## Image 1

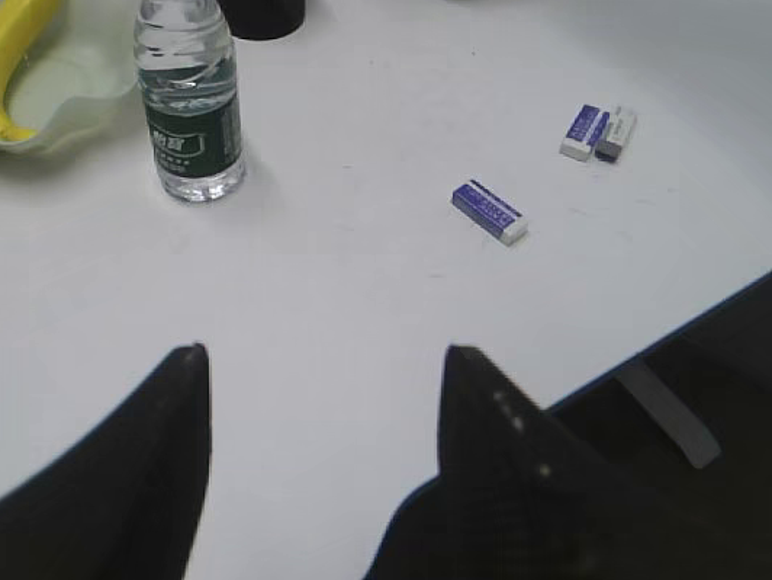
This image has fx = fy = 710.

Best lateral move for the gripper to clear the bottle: right.
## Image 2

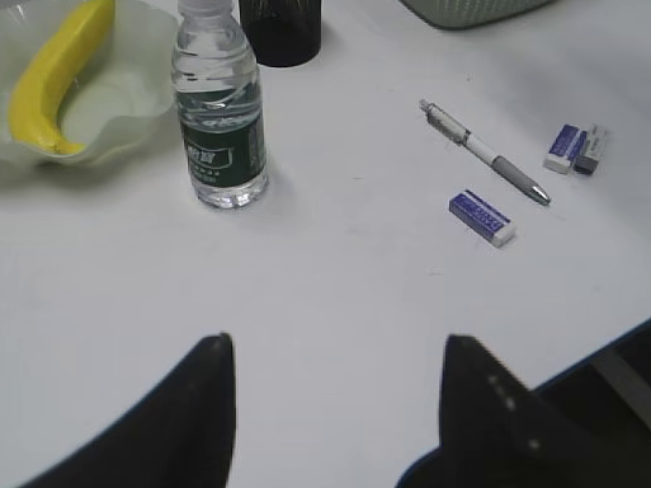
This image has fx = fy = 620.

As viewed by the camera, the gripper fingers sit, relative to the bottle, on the right.
